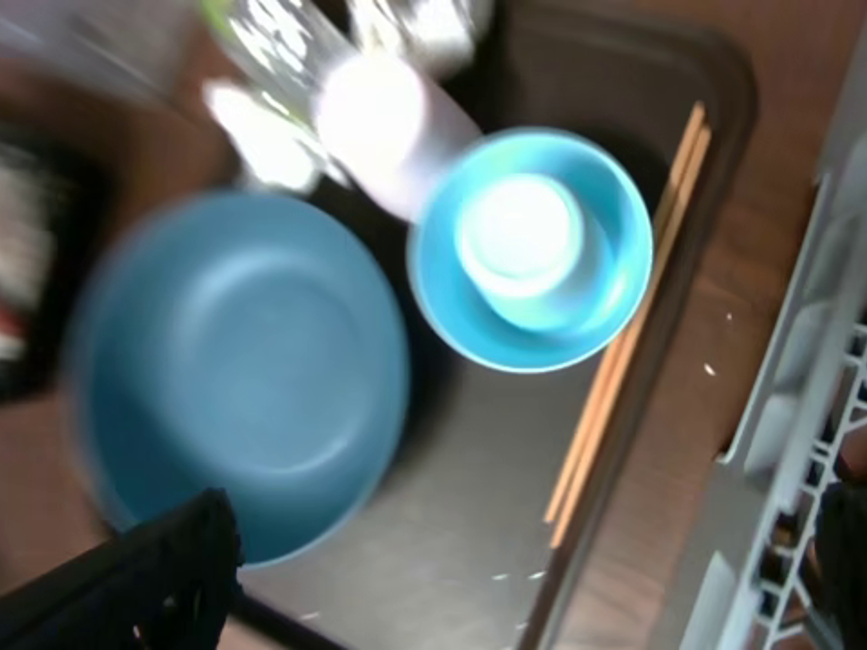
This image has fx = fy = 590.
Q1. With depth held fixed, what translation aligns the gripper with the brown tray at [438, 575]? Round it. Write numbers in words.
A1. four centimetres left and nineteen centimetres down

